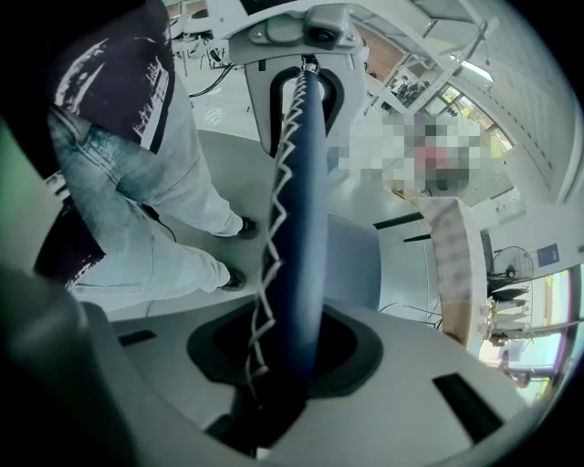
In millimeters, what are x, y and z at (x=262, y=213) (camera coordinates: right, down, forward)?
(-199, -113, 922)

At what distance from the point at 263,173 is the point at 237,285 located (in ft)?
2.67

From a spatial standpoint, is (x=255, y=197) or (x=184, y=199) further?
(x=255, y=197)

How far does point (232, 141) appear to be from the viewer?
1039 millimetres

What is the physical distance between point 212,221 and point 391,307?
1.60 meters

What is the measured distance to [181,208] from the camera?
0.33m

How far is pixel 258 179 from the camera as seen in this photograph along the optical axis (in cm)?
99.4

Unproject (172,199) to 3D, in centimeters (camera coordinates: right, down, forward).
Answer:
(-28.7, -7.5, 26.8)

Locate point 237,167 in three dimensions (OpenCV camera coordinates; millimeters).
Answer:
(-420, -493, 978)

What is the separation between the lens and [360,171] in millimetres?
1803

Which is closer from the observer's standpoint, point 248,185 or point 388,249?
point 248,185

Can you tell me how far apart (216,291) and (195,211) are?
547mm

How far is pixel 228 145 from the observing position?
3.337 ft

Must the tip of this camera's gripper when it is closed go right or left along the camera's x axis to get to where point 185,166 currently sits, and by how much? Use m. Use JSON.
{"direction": "left", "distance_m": 0.223}

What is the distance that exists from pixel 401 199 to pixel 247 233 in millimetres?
1878

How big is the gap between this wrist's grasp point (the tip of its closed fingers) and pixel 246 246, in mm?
775

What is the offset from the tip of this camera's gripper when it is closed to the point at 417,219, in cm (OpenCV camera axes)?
(68.8, -11.2, 48.1)

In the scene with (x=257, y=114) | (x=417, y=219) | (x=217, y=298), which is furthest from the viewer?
(x=217, y=298)

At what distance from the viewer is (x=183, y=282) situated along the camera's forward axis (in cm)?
35.5

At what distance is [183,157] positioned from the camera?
220mm

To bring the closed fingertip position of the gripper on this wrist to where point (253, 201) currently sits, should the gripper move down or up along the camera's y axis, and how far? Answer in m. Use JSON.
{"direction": "up", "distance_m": 0.258}

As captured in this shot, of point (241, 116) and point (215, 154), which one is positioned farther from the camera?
point (241, 116)

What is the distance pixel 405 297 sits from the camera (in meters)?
1.13

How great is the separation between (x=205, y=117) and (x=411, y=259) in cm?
301.5

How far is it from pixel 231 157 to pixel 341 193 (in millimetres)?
1025

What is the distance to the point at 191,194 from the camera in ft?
1.03

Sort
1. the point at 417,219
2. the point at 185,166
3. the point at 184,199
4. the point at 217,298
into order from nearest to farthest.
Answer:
1. the point at 185,166
2. the point at 184,199
3. the point at 417,219
4. the point at 217,298
